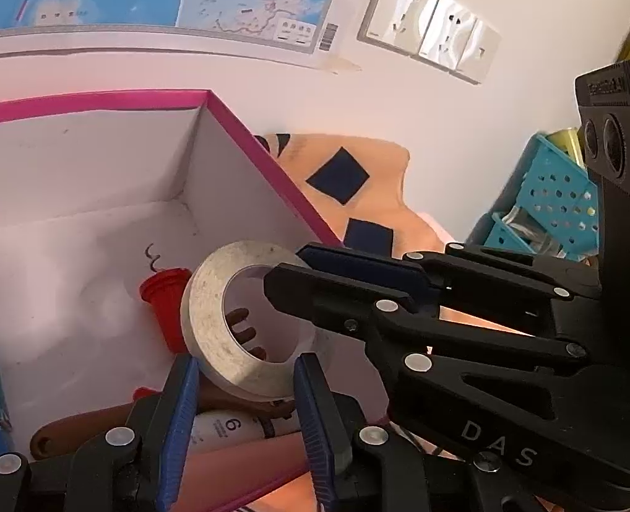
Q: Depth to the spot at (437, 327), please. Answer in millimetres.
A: Roughly 102 millimetres from the viewpoint.
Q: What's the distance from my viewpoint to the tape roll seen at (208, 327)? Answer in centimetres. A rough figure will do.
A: The tape roll seen at (208, 327) sits about 12 centimetres away.
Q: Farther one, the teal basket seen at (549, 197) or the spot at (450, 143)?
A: That would be the teal basket seen at (549, 197).
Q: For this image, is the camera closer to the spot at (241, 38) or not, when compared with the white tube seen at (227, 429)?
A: No
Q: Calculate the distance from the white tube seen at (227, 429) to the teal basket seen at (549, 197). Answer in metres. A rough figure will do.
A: 0.80 metres
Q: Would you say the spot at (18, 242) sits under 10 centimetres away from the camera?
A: No
